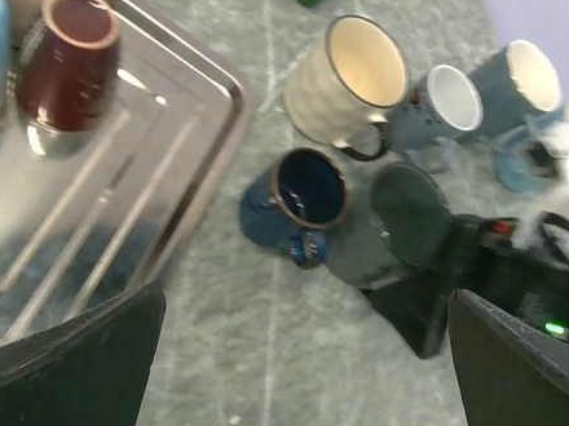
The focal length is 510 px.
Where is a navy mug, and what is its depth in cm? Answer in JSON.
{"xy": [316, 208], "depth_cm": 40.6}
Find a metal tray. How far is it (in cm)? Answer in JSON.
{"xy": [39, 222], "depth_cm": 33.9}
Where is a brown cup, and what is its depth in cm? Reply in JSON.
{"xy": [69, 57], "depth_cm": 30.3}
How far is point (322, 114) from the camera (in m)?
0.446
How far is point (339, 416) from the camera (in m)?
0.421
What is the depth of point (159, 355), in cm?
35.8
